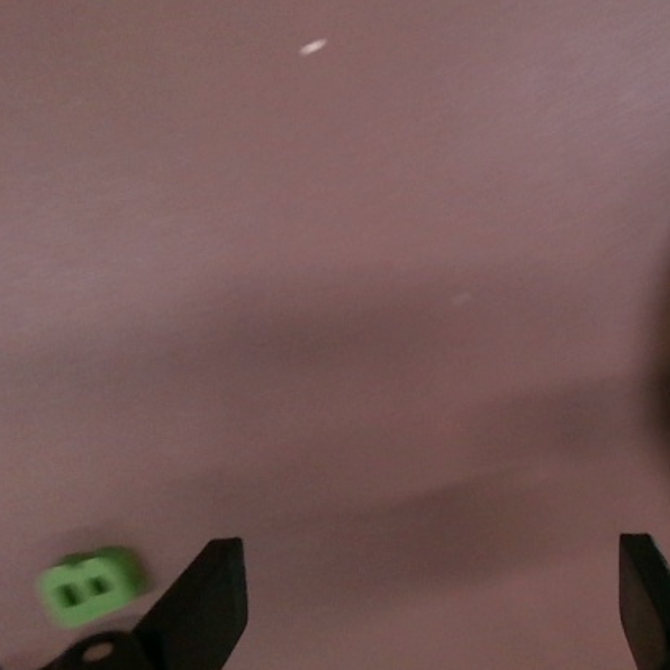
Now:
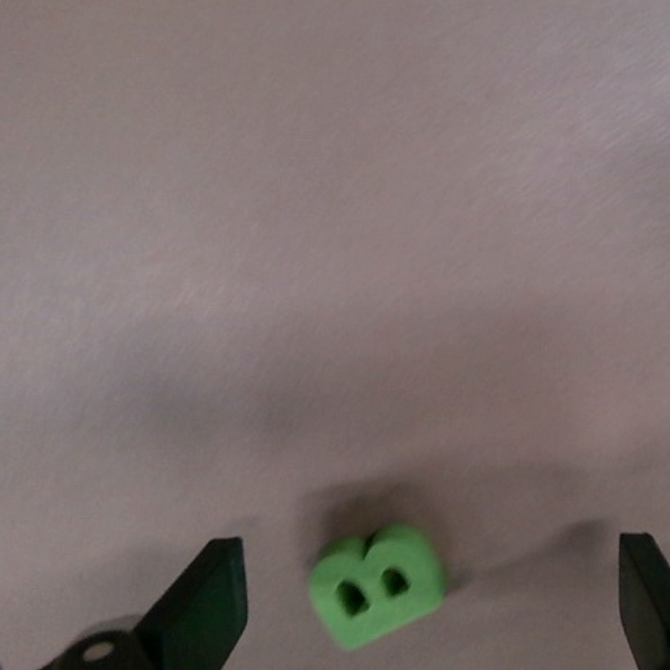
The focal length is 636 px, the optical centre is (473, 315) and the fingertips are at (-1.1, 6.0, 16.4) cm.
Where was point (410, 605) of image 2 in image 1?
[111, 601]
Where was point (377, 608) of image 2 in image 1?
[89, 602]
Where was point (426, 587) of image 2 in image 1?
[122, 589]
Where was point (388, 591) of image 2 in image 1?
[97, 591]
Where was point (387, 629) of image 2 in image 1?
[96, 616]
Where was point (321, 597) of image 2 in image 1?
[49, 593]
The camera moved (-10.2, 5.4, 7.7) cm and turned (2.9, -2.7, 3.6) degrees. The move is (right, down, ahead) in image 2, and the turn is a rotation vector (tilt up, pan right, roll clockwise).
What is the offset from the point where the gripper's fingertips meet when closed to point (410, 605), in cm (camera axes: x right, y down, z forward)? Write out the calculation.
In image 1: (111, 601)
Lens distortion: small
Corrected for the turn = (111, 601) rotated by (-2.9, 2.7, -3.6) degrees = (161, 654)
Shift in x = 161 - 410 = -249 px
Pixels from centre = 161 - 473 = -312 px
Depth = (focal length × move right - pixels from centre × move ahead) / shift = (636 × (-10.2) - (-312) × 7.7) / (-249) = (-6487.2 - (-2402.4)) / (-249) = -4084.8 / (-249) = 16.4 cm
Right of the camera = (x - centre x) × depth / focal length = (410 - 473) × 16.4 / 636 = -1.6 cm
Down from the camera = (y - centre y) × depth / focal length = (605 - 315) × 16.4 / 636 = 7.5 cm
Offset = (right, down, depth) - fingertips = (-1.6, 7.5, 16.4) - (-1.1, 6.0, 16.4) = (-0.5, 1.5, 0.0) cm
Is that point where the fingertips would close? maybe
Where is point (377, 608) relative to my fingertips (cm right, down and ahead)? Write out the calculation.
In image 1: (89, 602)
Lens distortion: small
Corrected for the turn = (89, 602) rotated by (-2.9, 2.7, -3.6) degrees = (139, 656)
Shift in x = 139 - 377 = -238 px
Pixels from centre = 139 - 473 = -334 px
Depth = (focal length × move right - pixels from centre × move ahead) / shift = (636 × (-10.2) - (-334) × 7.7) / (-238) = (-6487.2 - (-2571.8)) / (-238) = -3915.4 / (-238) = 16.5 cm
Right of the camera = (x - centre x) × depth / focal length = (377 - 473) × 16.5 / 636 = -2.5 cm
Down from the camera = (y - centre y) × depth / focal length = (608 - 315) × 16.5 / 636 = 7.6 cm
Offset = (right, down, depth) - fingertips = (-2.5, 7.6, 16.5) - (-1.1, 6.0, 16.4) = (-1.4, 1.6, 0.1) cm
Is that point where the fingertips would close? maybe
